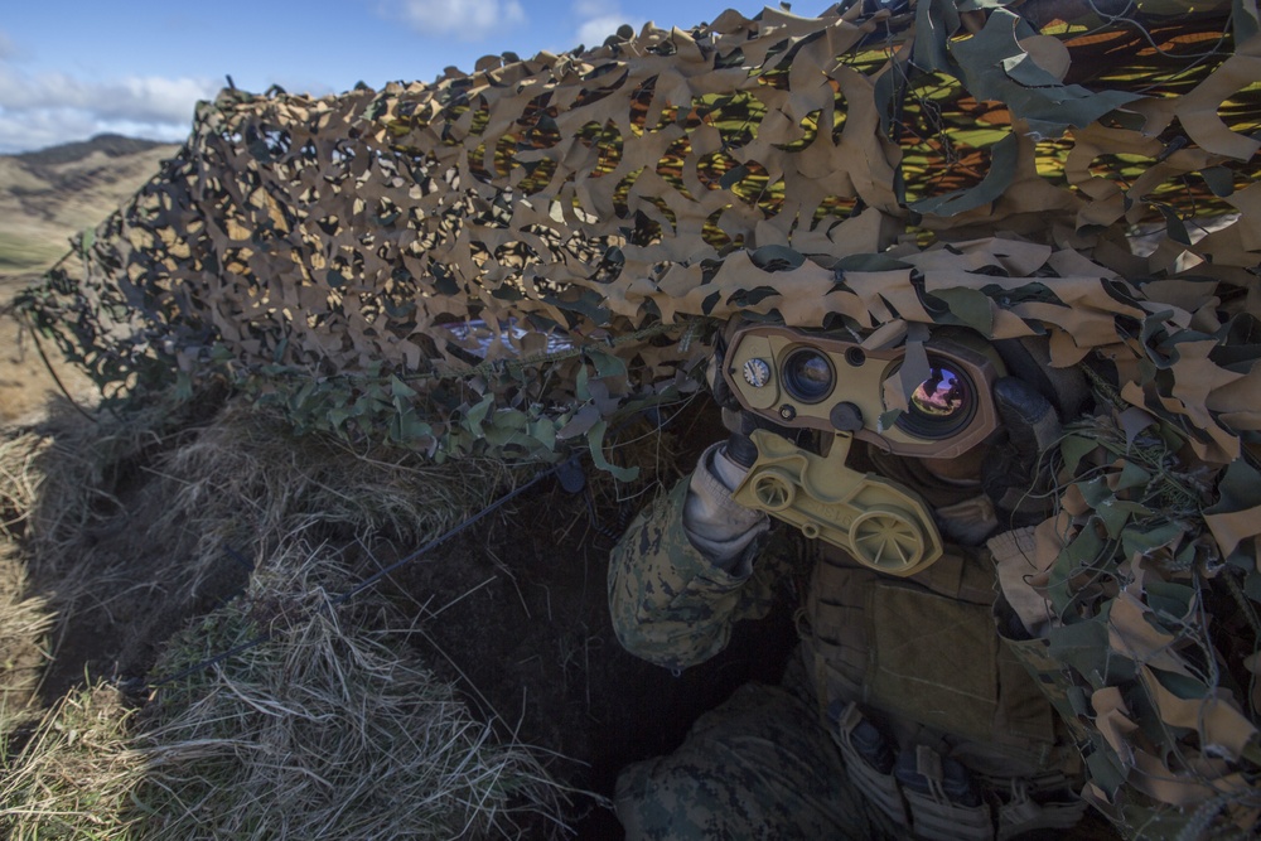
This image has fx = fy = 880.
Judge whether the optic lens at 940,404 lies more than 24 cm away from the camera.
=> Yes.
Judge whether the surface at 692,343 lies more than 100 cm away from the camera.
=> No.
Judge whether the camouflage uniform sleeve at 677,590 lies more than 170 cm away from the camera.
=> No.
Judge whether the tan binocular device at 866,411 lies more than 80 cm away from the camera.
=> No.
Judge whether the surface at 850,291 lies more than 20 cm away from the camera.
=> Yes.
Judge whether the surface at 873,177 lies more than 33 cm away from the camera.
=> Yes.
